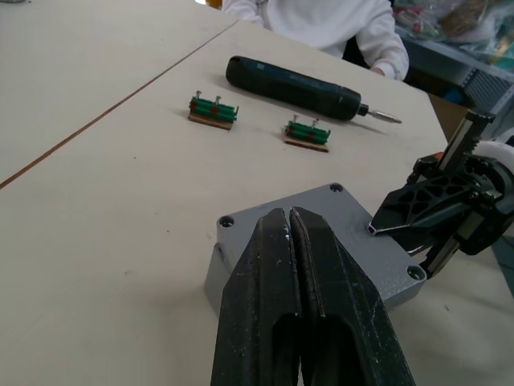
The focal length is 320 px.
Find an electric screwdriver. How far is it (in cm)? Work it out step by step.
Pixel: (329, 100)
Edge pixels: (227, 67), (400, 122)
Apparent size = sqrt((400 - 227)**2 + (122 - 67)**2) = 182 px
True size ~ 23.5 cm
Depth = focal length * true size / apparent size = 320 * 23.5 / 182 = 41.3 cm
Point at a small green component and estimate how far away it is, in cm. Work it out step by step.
Pixel: (306, 133)
Edge pixels: (286, 127), (327, 138)
Apparent size = sqrt((327 - 286)**2 + (138 - 127)**2) = 42 px
True size ~ 4.5 cm
Depth = focal length * true size / apparent size = 320 * 4.5 / 42 = 34.3 cm
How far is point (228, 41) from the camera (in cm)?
49.3
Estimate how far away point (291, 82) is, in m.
0.375
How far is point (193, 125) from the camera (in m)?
0.301
